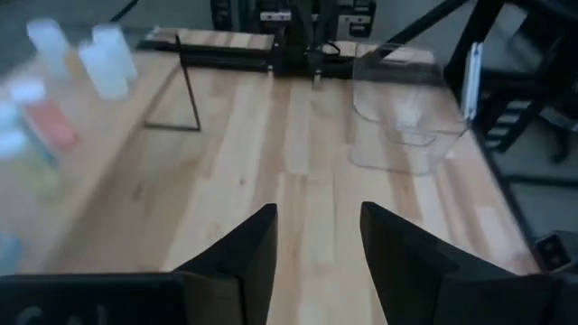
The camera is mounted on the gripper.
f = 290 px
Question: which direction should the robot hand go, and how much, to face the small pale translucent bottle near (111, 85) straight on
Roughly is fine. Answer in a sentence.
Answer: Shift 226 mm to the left and 28 mm up.

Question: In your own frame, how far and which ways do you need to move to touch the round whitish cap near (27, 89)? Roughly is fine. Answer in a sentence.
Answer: Shift 251 mm to the left, 31 mm up and 173 mm forward.

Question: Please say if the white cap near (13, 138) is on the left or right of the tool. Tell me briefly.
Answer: Left, as far as I can tell.

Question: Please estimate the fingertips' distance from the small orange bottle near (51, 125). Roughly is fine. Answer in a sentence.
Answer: The small orange bottle near (51, 125) is 320 mm away.

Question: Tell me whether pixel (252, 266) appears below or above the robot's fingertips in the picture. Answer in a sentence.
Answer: Pixel (252, 266) appears below the robot's fingertips in the picture.

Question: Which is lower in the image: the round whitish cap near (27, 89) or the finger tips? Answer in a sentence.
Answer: In the image, the finger tips appear lower than the round whitish cap near (27, 89).

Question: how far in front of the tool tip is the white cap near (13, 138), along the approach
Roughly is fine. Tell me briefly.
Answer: Around 144 mm forward.

